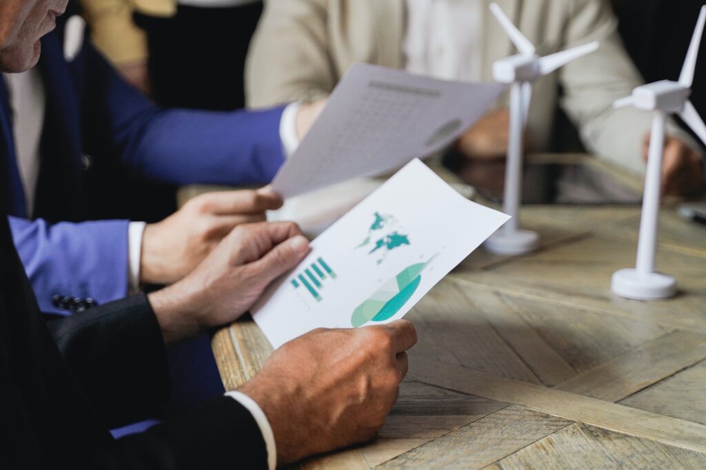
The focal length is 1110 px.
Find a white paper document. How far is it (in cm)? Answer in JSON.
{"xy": [378, 257], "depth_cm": 112.1}
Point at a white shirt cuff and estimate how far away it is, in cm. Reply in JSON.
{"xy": [134, 254], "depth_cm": 130.9}
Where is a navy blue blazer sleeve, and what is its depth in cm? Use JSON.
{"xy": [176, 134], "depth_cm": 168.3}
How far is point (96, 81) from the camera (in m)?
1.764
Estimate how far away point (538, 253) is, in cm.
130.8
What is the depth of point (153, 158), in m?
1.687
